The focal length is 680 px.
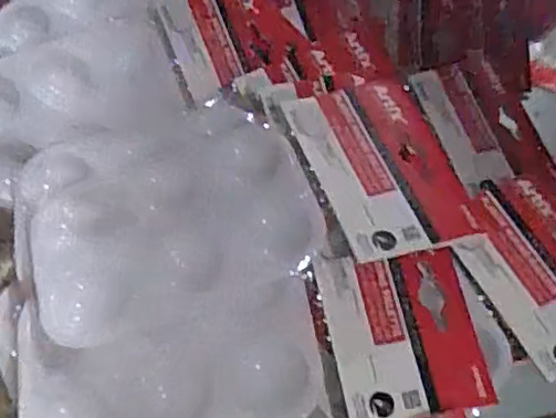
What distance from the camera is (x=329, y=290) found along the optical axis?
0.288 m

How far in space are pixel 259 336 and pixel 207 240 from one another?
4.8cm

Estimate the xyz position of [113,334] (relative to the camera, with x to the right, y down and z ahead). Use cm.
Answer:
(-6.8, 5.2, 28.2)

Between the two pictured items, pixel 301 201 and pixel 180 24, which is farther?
pixel 180 24

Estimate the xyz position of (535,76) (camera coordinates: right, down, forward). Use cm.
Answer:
(17.9, -9.2, 46.8)

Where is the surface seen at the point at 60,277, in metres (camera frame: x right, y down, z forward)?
(-0.094, 0.030, 0.296)

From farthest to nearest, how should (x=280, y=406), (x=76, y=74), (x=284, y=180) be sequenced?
1. (x=76, y=74)
2. (x=284, y=180)
3. (x=280, y=406)

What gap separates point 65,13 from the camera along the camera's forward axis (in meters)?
0.431

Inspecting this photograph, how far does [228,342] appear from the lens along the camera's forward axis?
28.1 cm

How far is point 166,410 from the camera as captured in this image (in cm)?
27.8

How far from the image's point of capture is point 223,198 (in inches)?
12.12

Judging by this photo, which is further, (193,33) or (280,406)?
(193,33)

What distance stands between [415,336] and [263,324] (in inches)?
2.51

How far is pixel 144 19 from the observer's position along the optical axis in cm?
42.1

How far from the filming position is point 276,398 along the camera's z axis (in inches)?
10.85

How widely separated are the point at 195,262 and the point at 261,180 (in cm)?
4.9

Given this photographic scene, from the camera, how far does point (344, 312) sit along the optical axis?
285 millimetres

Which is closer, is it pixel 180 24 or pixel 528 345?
pixel 528 345

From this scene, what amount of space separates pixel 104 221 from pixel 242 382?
0.098 m

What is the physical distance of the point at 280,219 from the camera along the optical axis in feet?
0.971

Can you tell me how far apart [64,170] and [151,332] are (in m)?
0.106

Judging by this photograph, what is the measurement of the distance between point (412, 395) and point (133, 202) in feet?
0.496

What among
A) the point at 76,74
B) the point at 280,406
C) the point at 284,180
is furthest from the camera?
the point at 76,74
